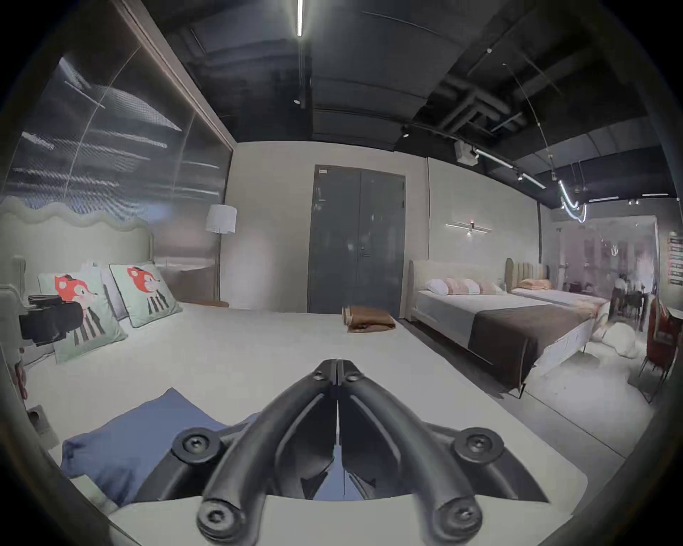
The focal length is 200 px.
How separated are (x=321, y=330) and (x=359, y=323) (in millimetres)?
208

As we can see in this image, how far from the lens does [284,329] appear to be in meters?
1.011

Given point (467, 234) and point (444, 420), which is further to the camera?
point (467, 234)

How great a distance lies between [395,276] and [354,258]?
0.716 meters

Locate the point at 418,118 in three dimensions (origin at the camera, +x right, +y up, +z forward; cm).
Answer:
(140.1, 283.0, 279.7)

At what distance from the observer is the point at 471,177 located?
10.156 feet

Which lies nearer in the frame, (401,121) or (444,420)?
(444,420)

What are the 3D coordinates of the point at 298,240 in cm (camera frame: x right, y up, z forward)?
(-62.1, 48.3, 286.9)

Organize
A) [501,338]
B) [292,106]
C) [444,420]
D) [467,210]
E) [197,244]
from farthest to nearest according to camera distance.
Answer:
1. [467,210]
2. [292,106]
3. [197,244]
4. [501,338]
5. [444,420]

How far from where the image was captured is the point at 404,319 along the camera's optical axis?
313.7 cm

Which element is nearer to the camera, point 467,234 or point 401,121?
point 401,121

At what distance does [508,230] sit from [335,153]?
148.17 inches

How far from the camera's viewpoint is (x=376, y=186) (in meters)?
2.946

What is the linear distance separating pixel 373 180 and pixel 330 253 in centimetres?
134.2

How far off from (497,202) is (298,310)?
4.336 m

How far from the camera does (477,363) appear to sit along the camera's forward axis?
1498 millimetres

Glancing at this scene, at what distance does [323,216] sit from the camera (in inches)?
113.89

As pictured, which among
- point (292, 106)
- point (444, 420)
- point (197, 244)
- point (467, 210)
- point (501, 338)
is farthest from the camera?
point (467, 210)

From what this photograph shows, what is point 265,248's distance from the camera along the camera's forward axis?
2812 mm

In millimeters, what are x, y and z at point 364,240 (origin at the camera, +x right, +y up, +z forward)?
(344, 504, 2991)

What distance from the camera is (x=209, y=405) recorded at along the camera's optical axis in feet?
1.216

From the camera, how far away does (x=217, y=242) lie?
2.634 meters

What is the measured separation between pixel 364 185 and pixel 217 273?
2604 millimetres
